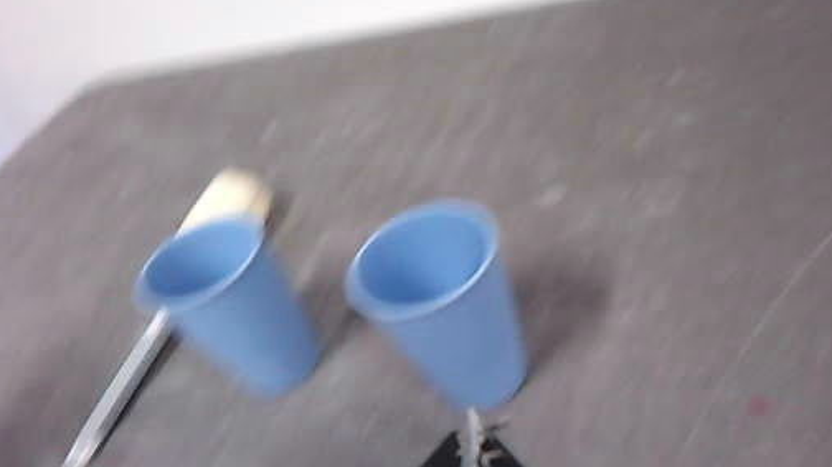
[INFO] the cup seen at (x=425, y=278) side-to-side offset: left: 3 centimeters
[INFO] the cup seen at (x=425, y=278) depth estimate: 44 centimeters
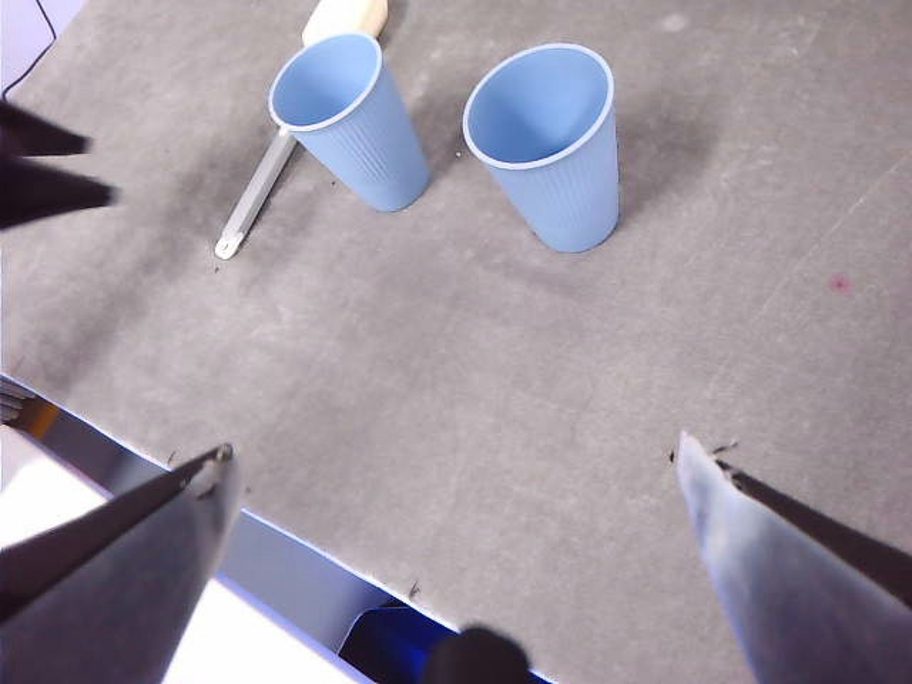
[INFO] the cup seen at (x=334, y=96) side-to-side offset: left: 9 centimeters
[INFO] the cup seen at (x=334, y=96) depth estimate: 46 centimeters
